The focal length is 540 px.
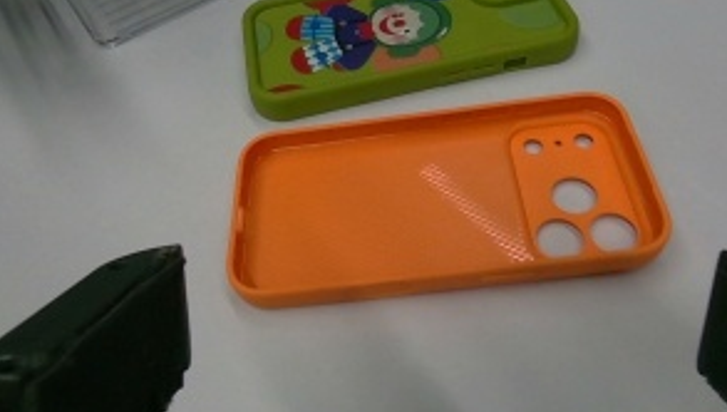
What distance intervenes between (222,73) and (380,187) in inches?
4.29

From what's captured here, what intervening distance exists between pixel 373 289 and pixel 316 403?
4.1cm

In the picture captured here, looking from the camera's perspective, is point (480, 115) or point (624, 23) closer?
point (480, 115)

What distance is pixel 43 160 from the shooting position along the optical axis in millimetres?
249

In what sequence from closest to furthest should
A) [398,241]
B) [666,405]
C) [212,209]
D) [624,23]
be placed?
[666,405]
[398,241]
[212,209]
[624,23]

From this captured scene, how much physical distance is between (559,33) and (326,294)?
6.12 inches

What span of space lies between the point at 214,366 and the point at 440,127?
12.7 centimetres

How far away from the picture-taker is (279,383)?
0.176 meters

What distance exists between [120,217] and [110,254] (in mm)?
18

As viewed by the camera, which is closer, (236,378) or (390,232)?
(236,378)

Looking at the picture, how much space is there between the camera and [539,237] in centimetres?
19.3

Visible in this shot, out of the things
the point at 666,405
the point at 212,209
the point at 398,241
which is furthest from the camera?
the point at 212,209

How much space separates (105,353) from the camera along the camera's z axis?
67 millimetres

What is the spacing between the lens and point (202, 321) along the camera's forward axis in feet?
0.631

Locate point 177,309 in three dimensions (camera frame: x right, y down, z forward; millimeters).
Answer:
(-28, 16, 83)

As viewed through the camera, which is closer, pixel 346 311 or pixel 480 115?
pixel 346 311

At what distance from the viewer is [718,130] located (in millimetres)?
211

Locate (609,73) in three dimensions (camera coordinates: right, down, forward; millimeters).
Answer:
(110, -59, 236)

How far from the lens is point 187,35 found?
28.8 centimetres

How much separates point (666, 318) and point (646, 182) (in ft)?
0.166

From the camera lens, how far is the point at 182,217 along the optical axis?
22.0 cm

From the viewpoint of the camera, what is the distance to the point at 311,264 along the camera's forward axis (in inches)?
7.81

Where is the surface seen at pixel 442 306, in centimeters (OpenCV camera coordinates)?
(2.7, 3.5, 18.3)
